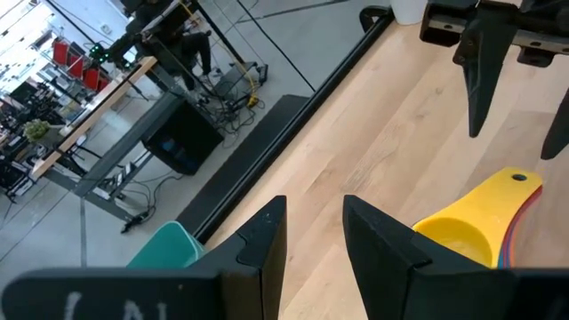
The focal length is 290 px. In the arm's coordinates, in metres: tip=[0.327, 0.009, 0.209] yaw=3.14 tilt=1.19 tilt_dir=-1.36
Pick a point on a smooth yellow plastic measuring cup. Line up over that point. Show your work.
Smooth yellow plastic measuring cup: at (467, 227)
Spot straight below the gripper: below the picture
Offset right in the picture ≈ 0.066 m
Offset up in the picture ≈ 0.064 m
Picture right, in the arm's axes = (cos(yaw), sin(yaw)) = (cos(3.14), sin(3.14)) = (-1.000, 0.002)
Picture up, in the arm's axes = (-sin(yaw), cos(yaw)) = (-0.002, -1.000)
Move = offset right * picture right + offset up * picture up = 0.066 * (-1.000, 0.002) + 0.064 * (-0.002, -1.000) = (-0.066, -0.064) m
Goal = tip + move = (0.327, 0.009) + (-0.066, -0.064) = (0.261, -0.055) m
Length of the move = sqrt((-0.066)^2 + (-0.064)^2) = 0.092 m
Lined up before the move (within 0.02 m)? 0.092 >= 0.02, so no
